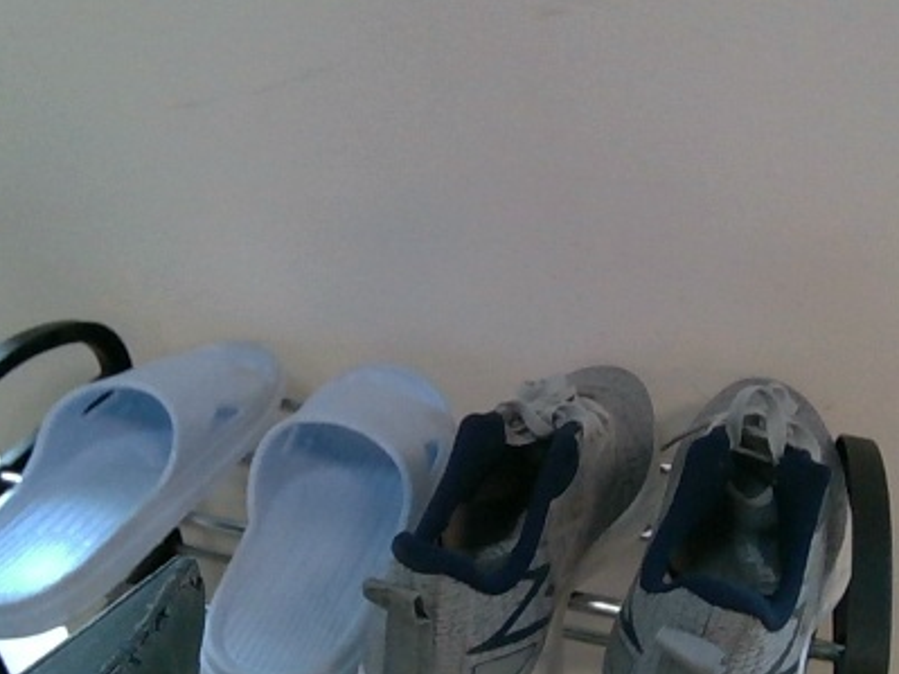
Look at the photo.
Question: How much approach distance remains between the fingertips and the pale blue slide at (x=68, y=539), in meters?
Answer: Around 0.272 m.

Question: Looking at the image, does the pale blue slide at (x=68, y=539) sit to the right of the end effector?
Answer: No.

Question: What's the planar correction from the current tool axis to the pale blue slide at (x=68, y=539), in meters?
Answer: Left: 0.227 m; down: 0.221 m.

